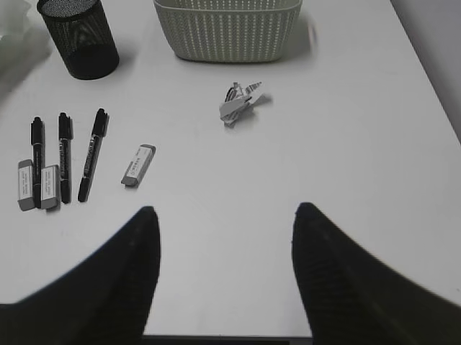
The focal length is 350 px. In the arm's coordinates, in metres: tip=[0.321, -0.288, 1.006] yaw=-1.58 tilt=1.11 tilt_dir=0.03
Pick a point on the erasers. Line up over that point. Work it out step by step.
Erasers: at (138, 164)
Where the gripper would land: below the picture
Error right in the picture ≈ -0.114 m
Error up in the picture ≈ 0.192 m
Picture right, in the arm's axes = (cos(yaw), sin(yaw)) = (cos(-1.58), sin(-1.58)) = (-0.009, -1.000)
Picture up, in the arm's axes = (-sin(yaw), cos(yaw)) = (1.000, -0.009)
Move = error right × picture right + error up × picture up = -0.114 × (-0.009, -1.000) + 0.192 × (1.000, -0.009) = (0.193, 0.112) m
Goal = tip + move = (0.321, -0.288) + (0.193, 0.112) = (0.514, -0.176) m
Length of the move = √(0.193² + 0.112²) = 0.223 m
Lined up before moving (within 0.02 m)? 0.223 ≥ 0.02, so no
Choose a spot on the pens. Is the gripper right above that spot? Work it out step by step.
Pens: at (65, 162)
Where the gripper would land: below the picture
Error right in the picture ≈ -0.201 m
Error up in the picture ≈ 0.203 m
Picture right, in the arm's axes = (cos(yaw), sin(yaw)) = (cos(-1.58), sin(-1.58)) = (-0.009, -1.000)
Picture up, in the arm's axes = (-sin(yaw), cos(yaw)) = (1.000, -0.009)
Move = error right × picture right + error up × picture up = -0.201 × (-0.009, -1.000) + 0.203 × (1.000, -0.009) = (0.205, 0.199) m
Goal = tip + move = (0.321, -0.288) + (0.205, 0.199) = (0.526, -0.089) m
Length of the move = √(0.205² + 0.199²) = 0.286 m
Lined up (within 0.02 m)? 0.286 ≥ 0.02, so no
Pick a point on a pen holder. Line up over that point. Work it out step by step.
Pen holder: at (80, 37)
Where the gripper would land: below the picture
Error right in the picture ≈ -0.197 m
Error up in the picture ≈ 0.360 m
Picture right, in the arm's axes = (cos(yaw), sin(yaw)) = (cos(-1.58), sin(-1.58)) = (-0.009, -1.000)
Picture up, in the arm's axes = (-sin(yaw), cos(yaw)) = (1.000, -0.009)
Move = error right × picture right + error up × picture up = -0.197 × (-0.009, -1.000) + 0.360 × (1.000, -0.009) = (0.362, 0.194) m
Goal = tip + move = (0.321, -0.288) + (0.362, 0.194) = (0.683, -0.094) m
Length of the move = √(0.362² + 0.194²) = 0.411 m
Lined up before moving (within 0.02 m)? 0.411 ≥ 0.02, so no
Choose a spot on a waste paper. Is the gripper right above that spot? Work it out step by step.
Waste paper: at (239, 103)
Where the gripper would land: below the picture
Error right in the picture ≈ 0.004 m
Error up in the picture ≈ 0.269 m
Picture right, in the arm's axes = (cos(yaw), sin(yaw)) = (cos(-1.58), sin(-1.58)) = (-0.009, -1.000)
Picture up, in the arm's axes = (-sin(yaw), cos(yaw)) = (1.000, -0.009)
Move = error right × picture right + error up × picture up = 0.004 × (-0.009, -1.000) + 0.269 × (1.000, -0.009) = (0.269, -0.006) m
Goal = tip + move = (0.321, -0.288) + (0.269, -0.006) = (0.590, -0.294) m
Length of the move = √(0.269² + (-0.006)²) = 0.269 m
Lined up (within 0.02 m)? 0.269 ≥ 0.02, so no
